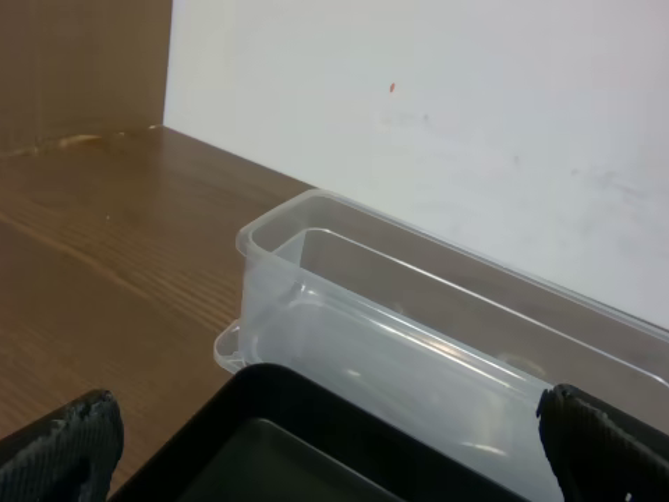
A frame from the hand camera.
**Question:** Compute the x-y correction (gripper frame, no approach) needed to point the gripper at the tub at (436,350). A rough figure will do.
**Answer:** 2in to the right, 4in down

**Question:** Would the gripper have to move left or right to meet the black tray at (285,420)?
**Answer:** Left

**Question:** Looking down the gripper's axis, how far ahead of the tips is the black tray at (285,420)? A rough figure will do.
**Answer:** 6in

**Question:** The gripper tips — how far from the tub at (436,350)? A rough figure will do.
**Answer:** 7in

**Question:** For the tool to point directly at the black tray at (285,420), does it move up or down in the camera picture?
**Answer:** Down

